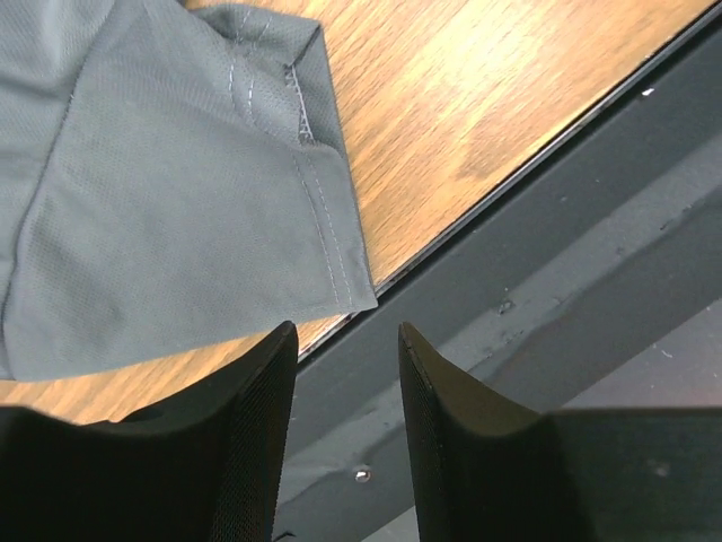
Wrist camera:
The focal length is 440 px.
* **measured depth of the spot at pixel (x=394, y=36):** 6.4 inches
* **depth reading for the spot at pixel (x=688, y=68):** 7.1 inches
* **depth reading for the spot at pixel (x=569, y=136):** 7.4 inches
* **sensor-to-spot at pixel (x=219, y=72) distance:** 6.3 inches
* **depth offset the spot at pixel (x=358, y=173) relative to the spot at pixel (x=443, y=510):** 4.7 inches
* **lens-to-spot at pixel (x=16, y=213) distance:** 6.9 inches
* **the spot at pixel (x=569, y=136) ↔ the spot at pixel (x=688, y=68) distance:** 2.1 inches
